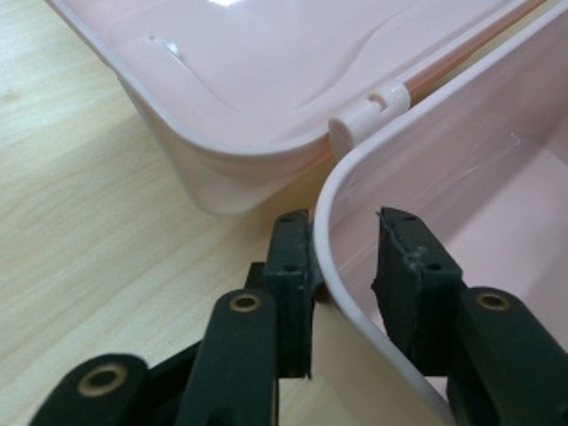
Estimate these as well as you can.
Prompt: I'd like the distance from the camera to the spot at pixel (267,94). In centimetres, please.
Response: 13.5 cm.

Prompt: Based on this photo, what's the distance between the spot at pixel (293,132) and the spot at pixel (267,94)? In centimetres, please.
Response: 2.9 cm.

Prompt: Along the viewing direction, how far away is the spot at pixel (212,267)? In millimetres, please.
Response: 206 mm.

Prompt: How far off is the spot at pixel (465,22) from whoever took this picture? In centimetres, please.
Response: 14.0 cm.

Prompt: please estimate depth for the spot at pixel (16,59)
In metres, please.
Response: 0.261 m.

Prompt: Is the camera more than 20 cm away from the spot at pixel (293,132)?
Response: No.

